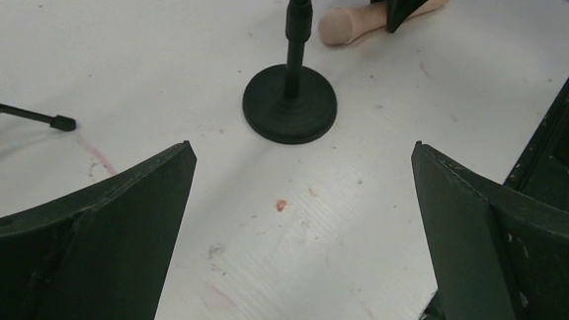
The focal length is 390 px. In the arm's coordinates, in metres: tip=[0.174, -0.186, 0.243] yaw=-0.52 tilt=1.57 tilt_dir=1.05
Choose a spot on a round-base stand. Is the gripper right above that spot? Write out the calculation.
Round-base stand: at (290, 120)
Going straight down, the gripper lands at: (275, 303)
Error right in the image ≈ 0.004 m
Error up in the image ≈ 0.181 m
Image right, in the arm's axes = (cos(yaw), sin(yaw)) = (cos(-0.52), sin(-0.52)) = (0.868, -0.497)
Image up, in the arm's axes = (-sin(yaw), cos(yaw)) = (0.497, 0.868)
Move = error right · image right + error up · image up = 0.004 · (0.868, -0.497) + 0.181 · (0.497, 0.868) = (0.093, 0.155) m
New position = tip + move = (0.174, -0.186) + (0.093, 0.155) = (0.267, -0.031) m
Length of the move = √(0.093² + 0.155²) = 0.181 m
Lined up (within 0.02 m)? 0.181 ≥ 0.02, so no
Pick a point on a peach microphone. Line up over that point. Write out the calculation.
Peach microphone: at (346, 24)
Going straight down, the gripper lands at: (275, 303)
Error right in the image ≈ 0.065 m
Error up in the image ≈ 0.321 m
Image right, in the arm's axes = (cos(yaw), sin(yaw)) = (cos(-0.52), sin(-0.52)) = (0.868, -0.497)
Image up, in the arm's axes = (-sin(yaw), cos(yaw)) = (0.497, 0.868)
Move = error right · image right + error up · image up = 0.065 · (0.868, -0.497) + 0.321 · (0.497, 0.868) = (0.216, 0.246) m
New position = tip + move = (0.174, -0.186) + (0.216, 0.246) = (0.390, 0.060) m
Length of the move = √(0.216² + 0.246²) = 0.327 m
Lined up before moving (within 0.02 m)? 0.327 ≥ 0.02, so no
